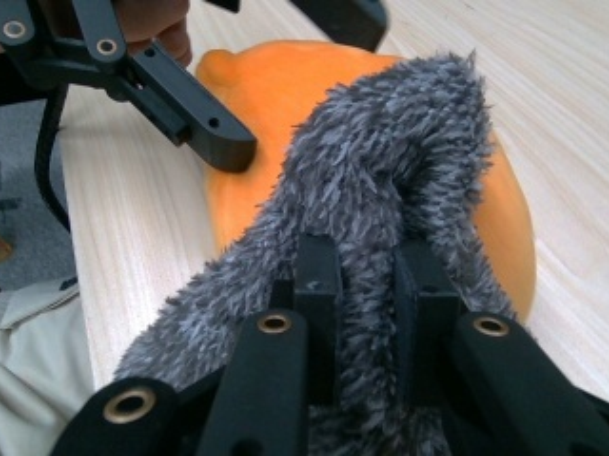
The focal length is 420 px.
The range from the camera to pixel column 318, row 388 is 7.4 cm.
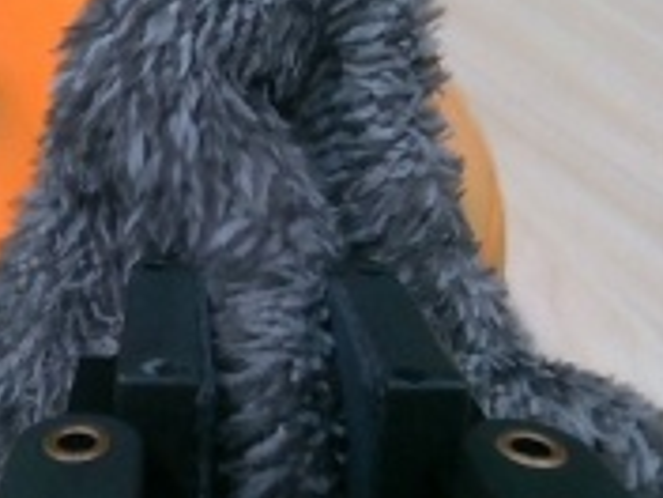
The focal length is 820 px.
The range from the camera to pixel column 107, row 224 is 9.5 cm.
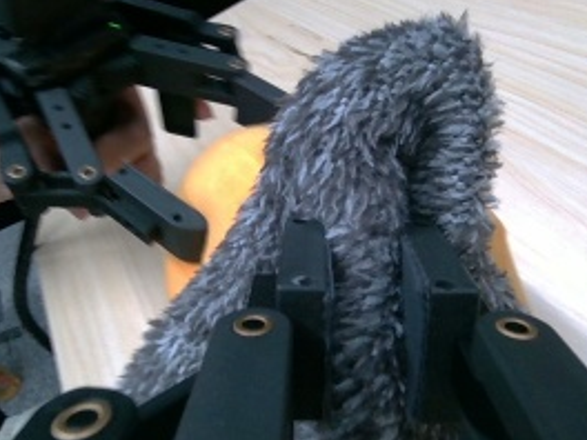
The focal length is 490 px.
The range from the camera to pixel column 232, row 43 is 21.5 cm.
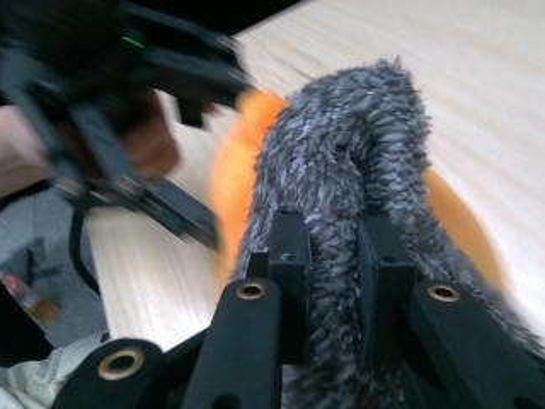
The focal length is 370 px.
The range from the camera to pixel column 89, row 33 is 16.8 cm.
